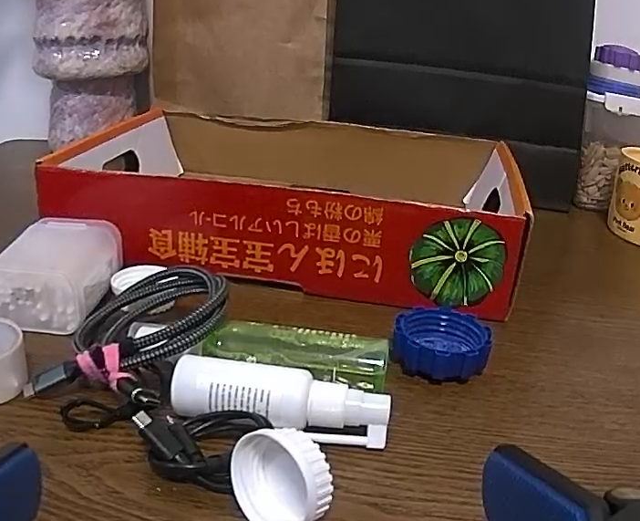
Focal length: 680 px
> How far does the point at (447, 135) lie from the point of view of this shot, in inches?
24.2 in.
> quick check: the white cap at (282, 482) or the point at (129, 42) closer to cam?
The white cap at (282, 482).
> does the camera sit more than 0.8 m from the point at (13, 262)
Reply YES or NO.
NO.
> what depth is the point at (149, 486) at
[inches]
10.4 in.
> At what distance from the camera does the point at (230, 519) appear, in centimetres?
25.2 cm.
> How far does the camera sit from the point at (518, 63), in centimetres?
63.4 cm.
